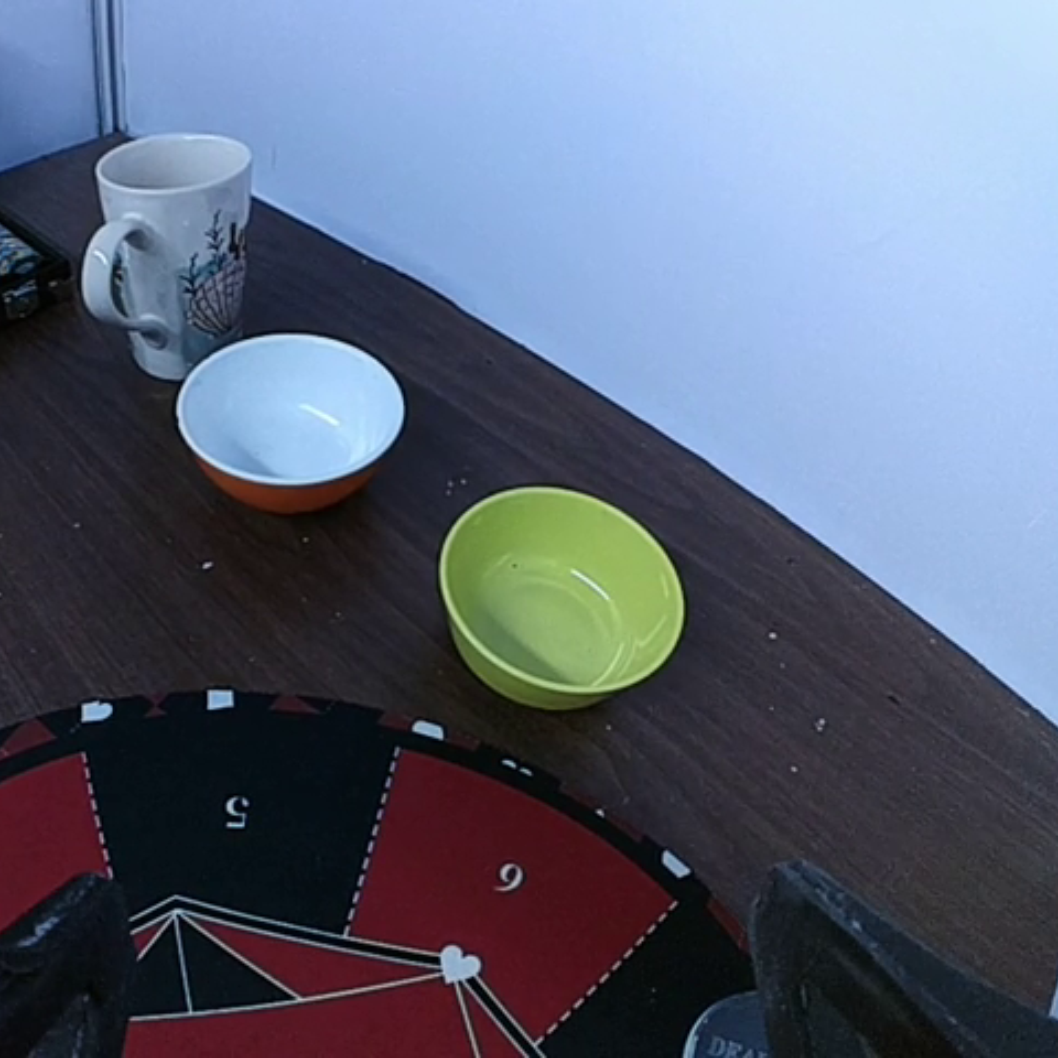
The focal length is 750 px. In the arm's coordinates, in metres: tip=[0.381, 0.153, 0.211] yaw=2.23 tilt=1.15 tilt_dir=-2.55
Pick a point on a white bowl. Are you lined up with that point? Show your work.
White bowl: pixel (285, 417)
Spot straight below the gripper: (366, 1022)
Error right in the picture ≈ -0.058 m
Error up in the picture ≈ 0.303 m
Picture right, in the arm's axes = (cos(yaw), sin(yaw)) = (cos(2.23), sin(2.23)) = (-0.612, 0.790)
Picture up, in the arm's axes = (-sin(yaw), cos(yaw)) = (-0.790, -0.612)
Move = error right · picture right + error up · picture up = -0.058 · (-0.612, 0.790) + 0.303 · (-0.790, -0.612) = (-0.204, -0.231) m
Goal = tip + move = (0.381, 0.153) + (-0.204, -0.231) = (0.177, -0.078) m
Distance to move = √((-0.204)² + (-0.231)²) = 0.308 m
Lined up (within 0.02 m)? 0.308 ≥ 0.02, so no
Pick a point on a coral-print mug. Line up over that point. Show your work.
Coral-print mug: pixel (164, 265)
Spot straight below the gripper: (366, 1022)
Error right in the picture ≈ -0.136 m
Error up in the picture ≈ 0.348 m
Picture right, in the arm's axes = (cos(yaw), sin(yaw)) = (cos(2.23), sin(2.23)) = (-0.612, 0.790)
Picture up, in the arm's axes = (-sin(yaw), cos(yaw)) = (-0.790, -0.612)
Move = error right · picture right + error up · picture up = -0.136 · (-0.612, 0.790) + 0.348 · (-0.790, -0.612) = (-0.192, -0.320) m
Goal = tip + move = (0.381, 0.153) + (-0.192, -0.320) = (0.189, -0.167) m
Distance to move = √((-0.192)² + (-0.320)²) = 0.373 m
Lined up before moving (within 0.02 m)? 0.373 ≥ 0.02, so no
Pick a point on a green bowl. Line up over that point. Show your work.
Green bowl: pixel (565, 605)
Spot straight below the gripper: (366, 1022)
Error right in the picture ≈ 0.093 m
Error up in the picture ≈ 0.195 m
Picture right, in the arm's axes = (cos(yaw), sin(yaw)) = (cos(2.23), sin(2.23)) = (-0.612, 0.790)
Picture up, in the arm's axes = (-sin(yaw), cos(yaw)) = (-0.790, -0.612)
Move = error right · picture right + error up · picture up = 0.093 · (-0.612, 0.790) + 0.195 · (-0.790, -0.612) = (-0.211, -0.046) m
Goal = tip + move = (0.381, 0.153) + (-0.211, -0.046) = (0.170, 0.107) m
Distance to move = √((-0.211)² + (-0.046)²) = 0.216 m
Lined up before moving (within 0.02 m)? 0.216 ≥ 0.02, so no
